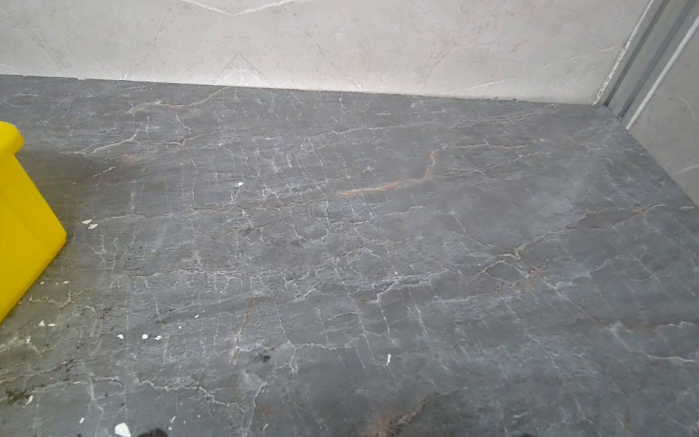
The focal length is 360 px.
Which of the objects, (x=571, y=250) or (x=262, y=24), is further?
(x=262, y=24)

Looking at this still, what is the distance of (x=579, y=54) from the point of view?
0.415 meters

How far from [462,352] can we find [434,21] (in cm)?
33.5

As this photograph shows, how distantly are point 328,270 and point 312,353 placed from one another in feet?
0.183

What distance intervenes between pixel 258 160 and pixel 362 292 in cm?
15.6

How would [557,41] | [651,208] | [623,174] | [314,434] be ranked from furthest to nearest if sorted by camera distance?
1. [557,41]
2. [623,174]
3. [651,208]
4. [314,434]

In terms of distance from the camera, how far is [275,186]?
0.940 feet

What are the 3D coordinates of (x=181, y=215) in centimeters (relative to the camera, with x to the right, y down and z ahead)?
(-12.3, -0.2, 25.9)

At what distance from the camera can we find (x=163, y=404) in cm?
16.7

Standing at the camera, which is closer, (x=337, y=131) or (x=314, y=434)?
(x=314, y=434)

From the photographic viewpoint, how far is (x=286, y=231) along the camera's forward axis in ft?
0.827

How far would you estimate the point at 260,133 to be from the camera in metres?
0.341

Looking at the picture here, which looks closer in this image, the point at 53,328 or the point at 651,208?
the point at 53,328

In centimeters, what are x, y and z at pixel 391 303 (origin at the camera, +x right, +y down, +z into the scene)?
(2.5, 5.0, 21.5)

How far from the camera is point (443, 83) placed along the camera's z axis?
43.4cm

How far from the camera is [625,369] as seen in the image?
19.3cm

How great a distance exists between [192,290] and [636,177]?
0.374 metres

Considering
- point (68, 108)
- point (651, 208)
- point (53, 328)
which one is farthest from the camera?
point (68, 108)

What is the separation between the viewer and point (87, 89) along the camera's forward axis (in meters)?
0.389

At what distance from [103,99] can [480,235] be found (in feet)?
1.287

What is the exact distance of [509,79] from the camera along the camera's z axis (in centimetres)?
43.3

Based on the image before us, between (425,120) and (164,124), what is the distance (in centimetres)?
25.8

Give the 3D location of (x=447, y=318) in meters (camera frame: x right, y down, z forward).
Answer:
(0.058, 0.057, 0.210)
